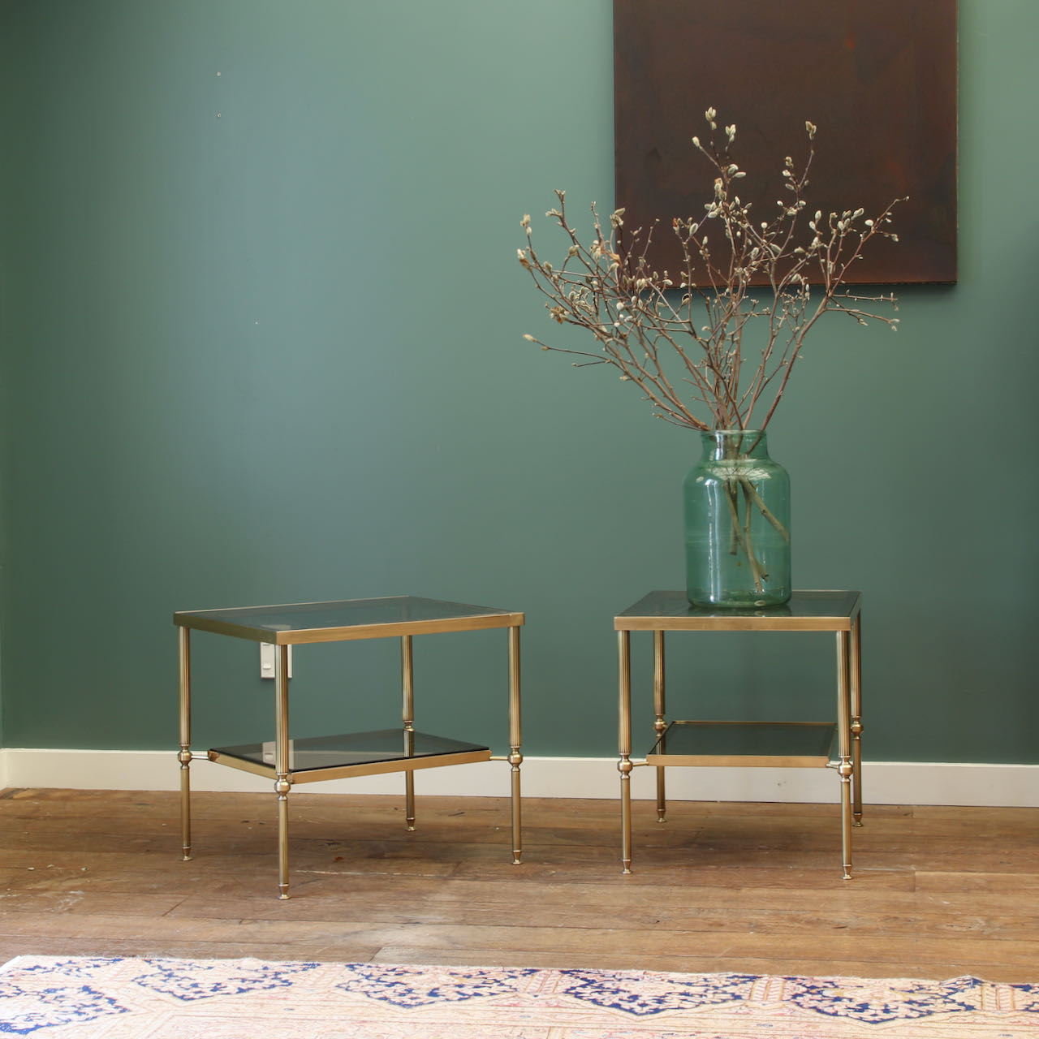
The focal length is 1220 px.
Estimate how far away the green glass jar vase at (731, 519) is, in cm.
246.5
